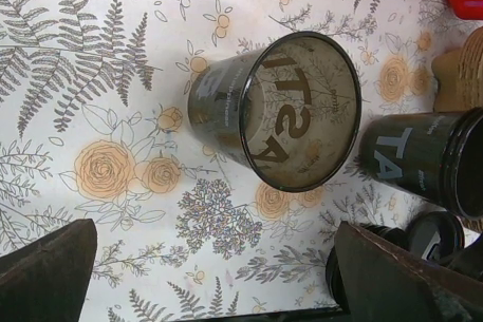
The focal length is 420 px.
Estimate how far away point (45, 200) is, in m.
0.259
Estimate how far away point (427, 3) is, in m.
0.403
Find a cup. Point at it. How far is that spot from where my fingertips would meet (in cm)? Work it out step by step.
Where the fingertips would meet: pixel (216, 232), depth ≈ 14.9 cm
Cup: pixel (276, 107), depth ≈ 30.5 cm
Forward = object depth - fingertip depth = 30.5 - 14.9 = 15.6 cm
Right of the fingertips ≈ 4.3 cm
Down from the fingertips ≈ -7.3 cm
Total distance = sqrt(forward^2 + right^2 + down^2) = sqrt(15.6^2 + 4.3^2 + (-7.3)^2) = 17.8 cm
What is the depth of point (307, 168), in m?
0.262
